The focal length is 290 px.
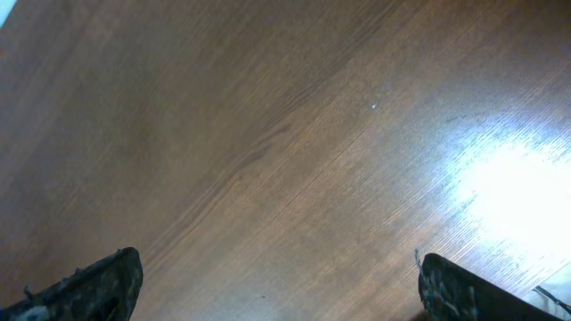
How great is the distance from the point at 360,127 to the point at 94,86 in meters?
0.39

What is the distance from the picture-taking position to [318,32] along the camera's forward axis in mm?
370

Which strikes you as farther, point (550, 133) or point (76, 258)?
point (76, 258)

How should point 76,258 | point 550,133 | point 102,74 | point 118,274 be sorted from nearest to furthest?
point 118,274 → point 550,133 → point 102,74 → point 76,258

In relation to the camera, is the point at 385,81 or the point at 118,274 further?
the point at 385,81

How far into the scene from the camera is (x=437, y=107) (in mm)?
362

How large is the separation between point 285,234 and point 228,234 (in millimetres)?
85

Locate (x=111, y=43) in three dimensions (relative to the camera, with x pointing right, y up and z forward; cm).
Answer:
(-24.7, 16.8, 41.2)

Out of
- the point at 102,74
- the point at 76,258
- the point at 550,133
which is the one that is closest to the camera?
the point at 550,133

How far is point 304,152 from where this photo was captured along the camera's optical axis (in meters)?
0.39

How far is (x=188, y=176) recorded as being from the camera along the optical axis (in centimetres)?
42.1

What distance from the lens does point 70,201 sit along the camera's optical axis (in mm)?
456

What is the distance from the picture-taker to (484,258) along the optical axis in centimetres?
37.8

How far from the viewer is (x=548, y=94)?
0.34 metres

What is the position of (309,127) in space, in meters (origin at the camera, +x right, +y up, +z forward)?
(0.035, 0.042, 0.388)

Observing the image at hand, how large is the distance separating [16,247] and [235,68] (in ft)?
1.57

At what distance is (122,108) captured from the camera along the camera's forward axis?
42.2 centimetres

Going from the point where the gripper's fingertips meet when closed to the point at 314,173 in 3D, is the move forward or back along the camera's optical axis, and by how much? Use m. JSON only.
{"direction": "forward", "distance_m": 0.300}

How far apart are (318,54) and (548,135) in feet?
0.98

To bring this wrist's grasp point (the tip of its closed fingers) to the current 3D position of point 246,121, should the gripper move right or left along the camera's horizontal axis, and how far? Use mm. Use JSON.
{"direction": "left", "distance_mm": 50}

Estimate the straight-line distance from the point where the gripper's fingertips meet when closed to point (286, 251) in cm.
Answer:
33.5

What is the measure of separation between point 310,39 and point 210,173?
0.750 ft

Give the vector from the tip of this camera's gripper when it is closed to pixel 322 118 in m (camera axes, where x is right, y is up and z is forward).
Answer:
(0.053, 0.090, 0.289)

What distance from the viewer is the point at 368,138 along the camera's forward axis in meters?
0.38

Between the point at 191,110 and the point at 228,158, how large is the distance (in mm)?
86

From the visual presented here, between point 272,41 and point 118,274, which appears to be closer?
point 118,274

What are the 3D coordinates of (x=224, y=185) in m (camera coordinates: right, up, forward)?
(-0.084, -0.036, 0.415)
